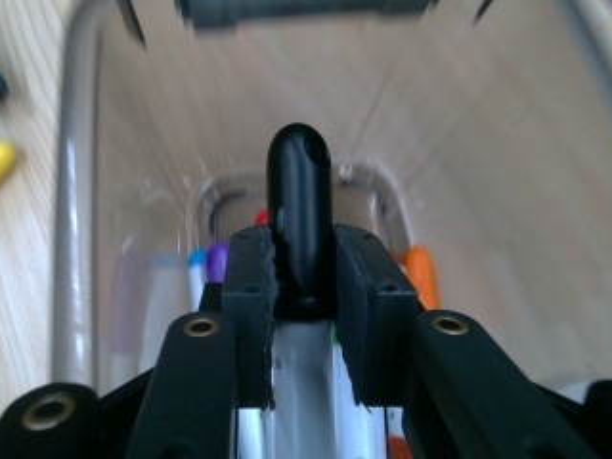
Question: In this picture, how far from the camera is the spot at pixel (312,41)? Use mm.
Answer: The spot at pixel (312,41) sits about 286 mm away.

Question: Tell me the distance from the camera to the spot at pixel (339,85). Use mm.
Answer: Somewhere near 277 mm.

Question: What's the z-distance of the spot at pixel (551,341) from the camera? Use mm.
Answer: Its depth is about 241 mm.

Question: How far from the spot at pixel (421,152) is the black-capped marker @ (299,217)? Use mm.
Answer: It's about 182 mm.

Question: Camera distance of the black-capped marker @ (299,217)? Use mm.
Answer: Roughly 108 mm from the viewpoint.

